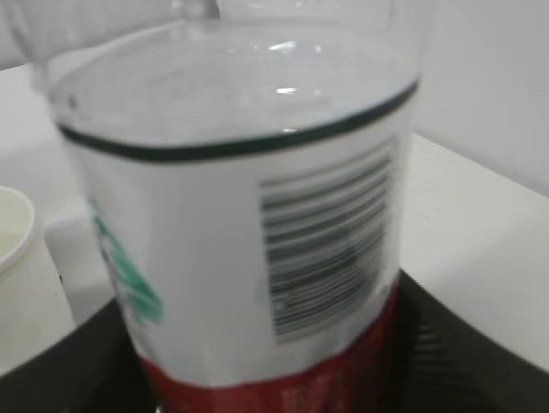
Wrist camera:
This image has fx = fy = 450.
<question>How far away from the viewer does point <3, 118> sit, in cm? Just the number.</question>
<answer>48.4</answer>
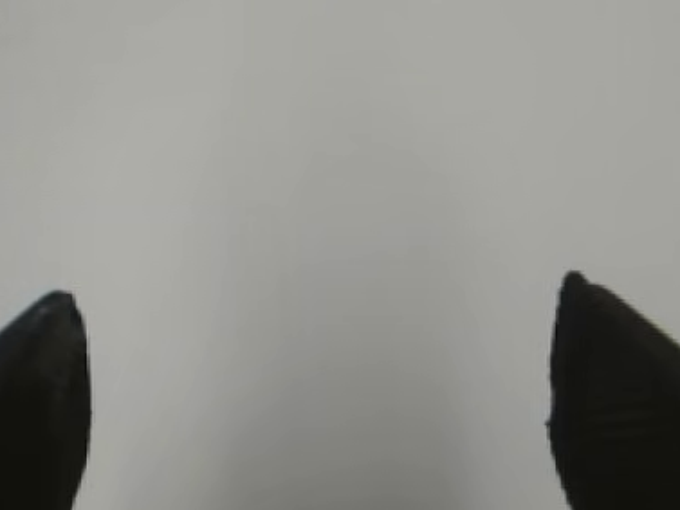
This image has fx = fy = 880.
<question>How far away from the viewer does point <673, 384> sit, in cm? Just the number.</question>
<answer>9.4</answer>
